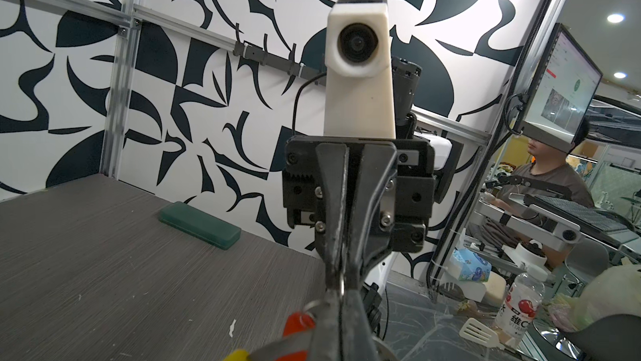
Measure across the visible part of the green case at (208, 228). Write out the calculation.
Real size: about 20.2 cm
Opposite edges: (162, 208), (236, 241)
Size in pixels = sqrt((236 - 162)^2 + (241 - 208)^2) = 81 px
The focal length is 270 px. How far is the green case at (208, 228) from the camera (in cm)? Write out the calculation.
Distance from the camera = focal length * real size / size in pixels = 270 * 20.2 / 81 = 67.3 cm
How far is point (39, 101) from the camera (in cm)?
60.0
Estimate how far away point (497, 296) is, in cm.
79.9
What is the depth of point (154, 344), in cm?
40.9
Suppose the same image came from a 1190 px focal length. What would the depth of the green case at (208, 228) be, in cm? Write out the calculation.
Distance from the camera = focal length * real size / size in pixels = 1190 * 20.2 / 81 = 296.8 cm
